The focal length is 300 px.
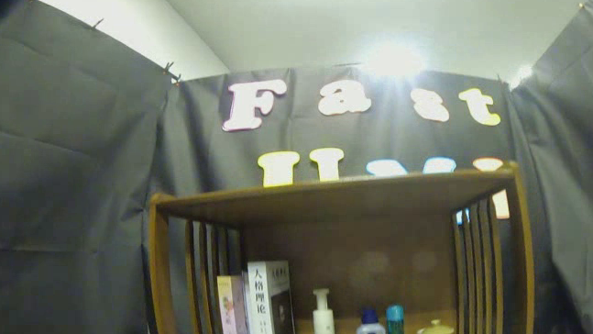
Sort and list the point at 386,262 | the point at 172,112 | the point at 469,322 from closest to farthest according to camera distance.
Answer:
the point at 469,322, the point at 386,262, the point at 172,112

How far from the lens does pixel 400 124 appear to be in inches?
50.34

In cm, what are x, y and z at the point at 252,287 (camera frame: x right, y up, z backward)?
(-8.6, -24.0, -49.3)

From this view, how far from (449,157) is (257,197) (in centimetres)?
104.0

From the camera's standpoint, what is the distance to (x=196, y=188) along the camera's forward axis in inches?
45.88

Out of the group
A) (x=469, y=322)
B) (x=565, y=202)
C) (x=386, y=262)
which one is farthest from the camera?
(x=565, y=202)

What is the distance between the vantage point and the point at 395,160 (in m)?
1.18

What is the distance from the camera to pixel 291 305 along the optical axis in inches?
23.72

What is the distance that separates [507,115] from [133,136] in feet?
5.95

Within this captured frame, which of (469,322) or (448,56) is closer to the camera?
(469,322)

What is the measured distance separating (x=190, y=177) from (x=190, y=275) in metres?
0.76

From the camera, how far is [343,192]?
0.42 meters

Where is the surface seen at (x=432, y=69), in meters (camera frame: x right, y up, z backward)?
(0.742, 0.713, -1.576)

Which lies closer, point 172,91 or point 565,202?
point 565,202

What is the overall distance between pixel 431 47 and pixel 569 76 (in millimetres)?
1568

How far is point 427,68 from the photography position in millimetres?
1553

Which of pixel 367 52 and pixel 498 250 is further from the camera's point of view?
pixel 367 52

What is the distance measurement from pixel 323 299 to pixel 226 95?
122.1 centimetres

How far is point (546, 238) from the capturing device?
85.8 cm

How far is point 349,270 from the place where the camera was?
0.66 metres

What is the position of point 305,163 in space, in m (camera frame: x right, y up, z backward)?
(0.035, 0.015, -1.199)

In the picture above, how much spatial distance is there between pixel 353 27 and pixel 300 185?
2.52 meters

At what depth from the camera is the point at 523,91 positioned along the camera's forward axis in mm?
1323
